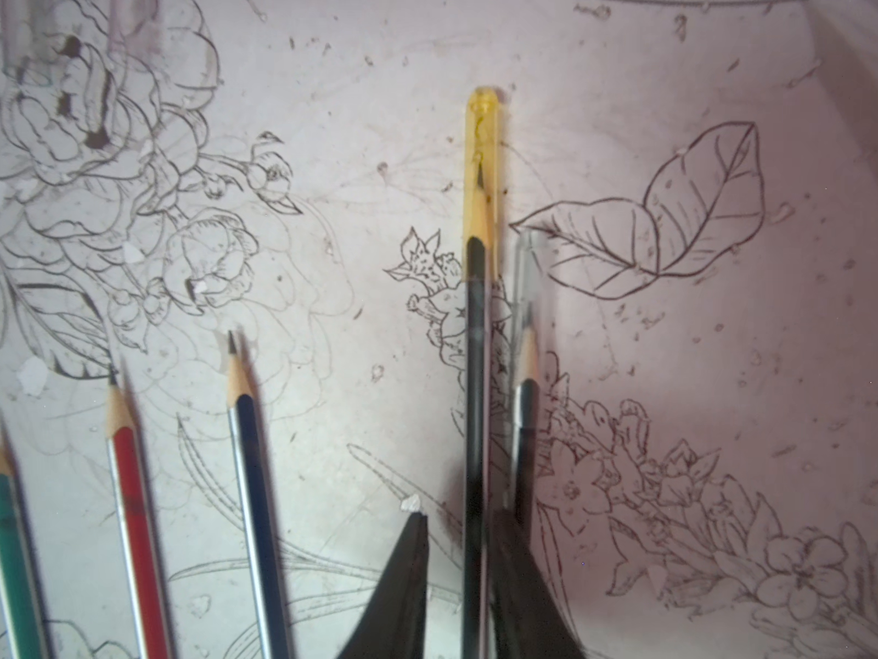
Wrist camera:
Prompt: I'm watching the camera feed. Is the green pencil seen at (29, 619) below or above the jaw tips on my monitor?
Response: In the shot, the green pencil seen at (29, 619) is below the jaw tips.

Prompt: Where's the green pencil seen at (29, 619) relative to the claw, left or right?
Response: The green pencil seen at (29, 619)? left.

